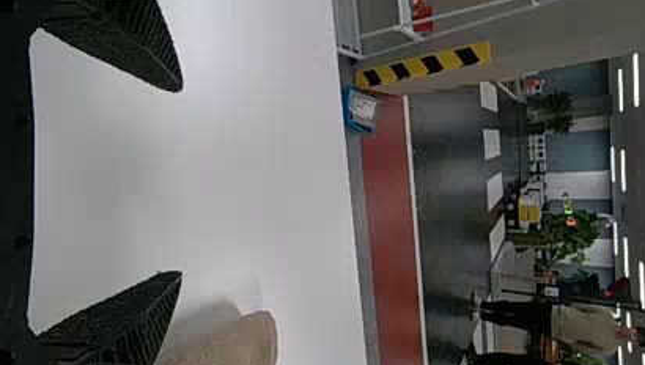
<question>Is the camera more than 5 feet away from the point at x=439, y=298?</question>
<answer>Yes</answer>
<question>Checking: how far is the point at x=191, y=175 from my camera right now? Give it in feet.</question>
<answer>I'd say 1.0 feet.</answer>
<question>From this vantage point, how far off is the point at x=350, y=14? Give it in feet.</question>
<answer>I'd estimate 6.7 feet.</answer>
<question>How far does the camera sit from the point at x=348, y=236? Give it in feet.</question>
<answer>Its depth is about 1.7 feet.</answer>
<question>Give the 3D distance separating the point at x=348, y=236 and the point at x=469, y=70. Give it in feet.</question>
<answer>Straight line: 6.1 feet.</answer>
